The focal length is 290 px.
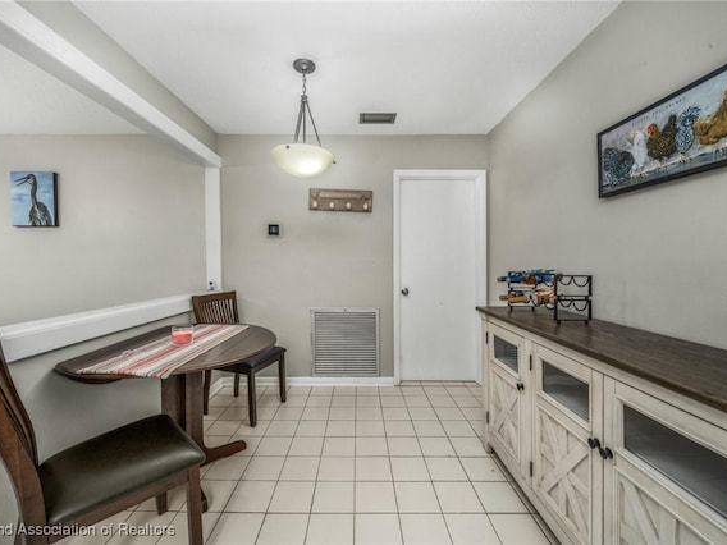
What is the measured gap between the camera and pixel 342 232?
2.90 metres

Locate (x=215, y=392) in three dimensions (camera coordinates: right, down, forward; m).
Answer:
(-1.46, 1.18, 2.74)

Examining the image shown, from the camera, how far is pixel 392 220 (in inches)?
115

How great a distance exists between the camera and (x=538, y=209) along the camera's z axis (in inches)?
86.1

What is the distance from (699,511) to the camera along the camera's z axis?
2.49 feet

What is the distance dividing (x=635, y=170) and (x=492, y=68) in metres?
1.14

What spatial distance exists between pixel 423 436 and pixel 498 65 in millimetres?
2629

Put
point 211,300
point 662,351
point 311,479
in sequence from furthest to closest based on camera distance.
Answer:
point 211,300 > point 311,479 > point 662,351

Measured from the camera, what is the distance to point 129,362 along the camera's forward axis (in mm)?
1311

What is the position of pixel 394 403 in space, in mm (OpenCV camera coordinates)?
(273, 1183, 2586)

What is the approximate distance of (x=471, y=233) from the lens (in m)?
2.99

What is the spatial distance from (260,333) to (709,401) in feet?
6.17

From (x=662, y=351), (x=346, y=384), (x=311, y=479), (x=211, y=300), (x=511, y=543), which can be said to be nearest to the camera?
(x=662, y=351)

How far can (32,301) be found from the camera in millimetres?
1589

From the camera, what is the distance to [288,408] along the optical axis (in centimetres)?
246

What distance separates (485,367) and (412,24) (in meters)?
2.10

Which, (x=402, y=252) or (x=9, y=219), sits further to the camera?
(x=402, y=252)

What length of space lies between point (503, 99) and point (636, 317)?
1876 millimetres

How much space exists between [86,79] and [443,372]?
3432 millimetres

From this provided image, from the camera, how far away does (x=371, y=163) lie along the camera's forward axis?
2.90 meters

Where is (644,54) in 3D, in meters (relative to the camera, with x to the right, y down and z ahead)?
(1.30, -1.02, 1.39)

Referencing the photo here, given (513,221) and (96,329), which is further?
(513,221)

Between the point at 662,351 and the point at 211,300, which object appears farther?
the point at 211,300
